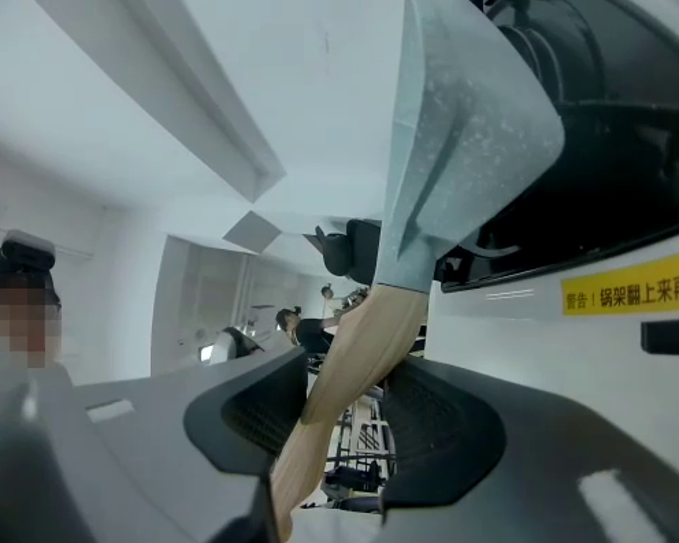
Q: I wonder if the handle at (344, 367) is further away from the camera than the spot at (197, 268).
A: No.
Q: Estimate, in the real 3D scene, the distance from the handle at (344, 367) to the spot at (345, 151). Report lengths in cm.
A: The distance is about 76.6 cm.
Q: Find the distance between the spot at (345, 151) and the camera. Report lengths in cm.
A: I'd say 68.1 cm.
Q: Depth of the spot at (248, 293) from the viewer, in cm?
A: Roughly 333.4 cm from the viewpoint.
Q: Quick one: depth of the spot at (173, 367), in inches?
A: 47.8 in.
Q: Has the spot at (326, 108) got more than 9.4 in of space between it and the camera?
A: Yes.
